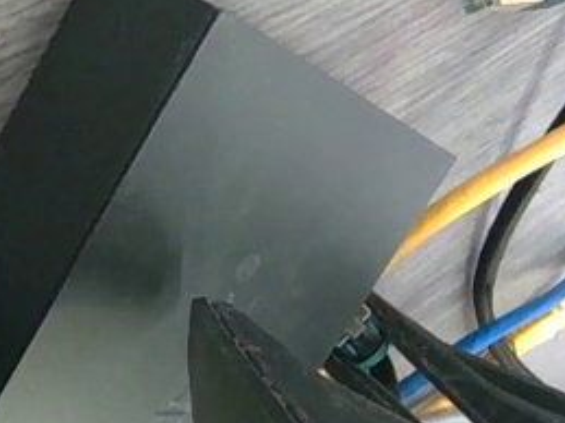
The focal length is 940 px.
1. Camera-to-surface at (25, 81) range? A rough figure will do.
Close to 138 millimeters.
2. What distance is there between the surface at (406, 175) and the surface at (553, 195)? A rough figure will do.
The distance is about 179 millimeters.
3. Give an estimate of the distance between the surface at (88, 262) and the surface at (25, 81). A rough figure will do.
The distance is about 29 millimeters.
4. distance from camera to the surface at (88, 262)? A rough figure will do.
Estimated at 137 millimeters.
5. Tell me the distance from the viewpoint to the surface at (310, 79). A rough figure will do.
It's 155 millimeters away.
